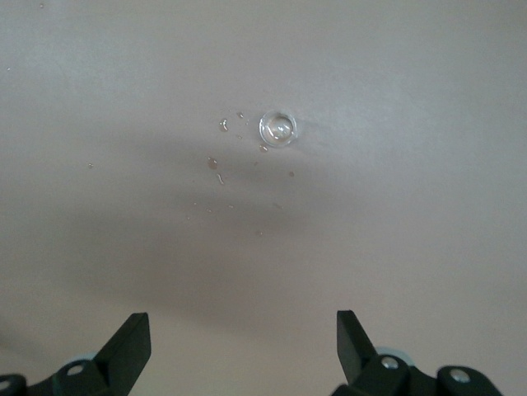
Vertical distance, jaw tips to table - 14 inches.
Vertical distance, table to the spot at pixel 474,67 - 0 inches.
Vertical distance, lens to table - 20 inches.
